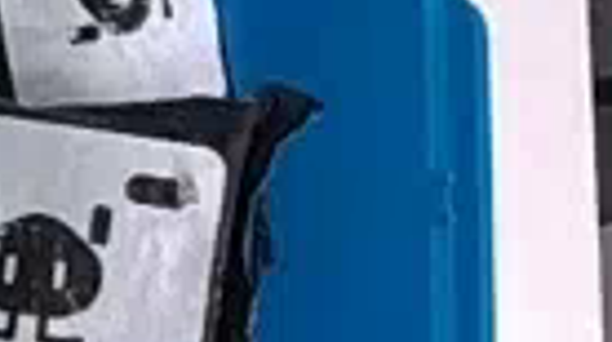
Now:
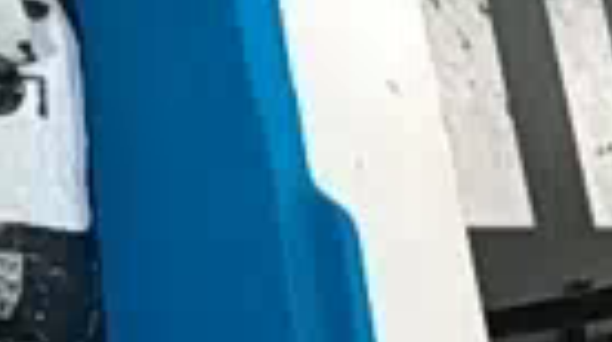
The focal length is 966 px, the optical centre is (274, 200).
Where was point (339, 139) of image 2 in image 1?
out of view
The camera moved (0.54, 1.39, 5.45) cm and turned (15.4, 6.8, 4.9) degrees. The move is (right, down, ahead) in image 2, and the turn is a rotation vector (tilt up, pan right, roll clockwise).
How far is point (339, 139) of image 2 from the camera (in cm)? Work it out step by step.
In image 1: out of view, so can't triangulate
Depth by eye ≈ 31.3 cm
